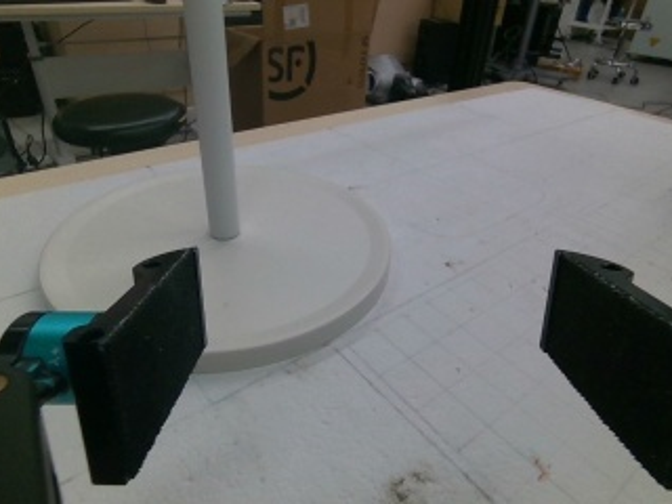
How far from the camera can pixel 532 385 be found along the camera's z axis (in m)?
0.22

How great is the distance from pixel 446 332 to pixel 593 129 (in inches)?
19.07

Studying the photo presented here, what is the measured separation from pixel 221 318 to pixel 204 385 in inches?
1.43

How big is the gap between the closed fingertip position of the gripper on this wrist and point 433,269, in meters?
0.19

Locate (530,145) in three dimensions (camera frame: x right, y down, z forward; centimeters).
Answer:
(22.4, -12.2, 52.6)

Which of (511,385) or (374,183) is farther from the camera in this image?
(374,183)

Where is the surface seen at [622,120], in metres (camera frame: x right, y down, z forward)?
(0.392, -0.180, 0.625)

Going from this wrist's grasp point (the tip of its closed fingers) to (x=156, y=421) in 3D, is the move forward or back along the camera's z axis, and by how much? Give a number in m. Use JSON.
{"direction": "back", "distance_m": 0.033}

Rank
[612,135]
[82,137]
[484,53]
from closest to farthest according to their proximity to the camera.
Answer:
[612,135], [82,137], [484,53]

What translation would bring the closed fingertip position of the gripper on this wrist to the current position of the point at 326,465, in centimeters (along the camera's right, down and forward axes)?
(-1.2, 7.5, 6.1)

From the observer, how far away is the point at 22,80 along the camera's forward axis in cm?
222.0

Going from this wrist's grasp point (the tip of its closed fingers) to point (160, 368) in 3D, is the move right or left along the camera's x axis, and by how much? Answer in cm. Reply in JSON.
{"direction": "left", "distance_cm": 4.1}

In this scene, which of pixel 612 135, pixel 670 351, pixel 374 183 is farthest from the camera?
pixel 612 135

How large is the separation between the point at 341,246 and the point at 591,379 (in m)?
0.21

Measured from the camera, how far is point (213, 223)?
282 millimetres

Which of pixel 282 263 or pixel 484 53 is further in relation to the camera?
pixel 484 53

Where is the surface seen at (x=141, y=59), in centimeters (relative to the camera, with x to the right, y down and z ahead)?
(-68.7, -68.0, 158.4)

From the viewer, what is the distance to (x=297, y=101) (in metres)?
1.62

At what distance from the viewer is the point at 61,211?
1.087ft

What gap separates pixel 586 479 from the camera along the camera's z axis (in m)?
0.18

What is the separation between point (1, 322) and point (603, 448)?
289 mm

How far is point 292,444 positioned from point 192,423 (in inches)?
1.68

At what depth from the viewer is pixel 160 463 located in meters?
0.17

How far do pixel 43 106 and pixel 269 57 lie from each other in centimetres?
80.0

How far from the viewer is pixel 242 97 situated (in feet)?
5.25

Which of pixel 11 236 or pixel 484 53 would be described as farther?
pixel 484 53

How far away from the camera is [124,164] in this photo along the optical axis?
40.7 centimetres
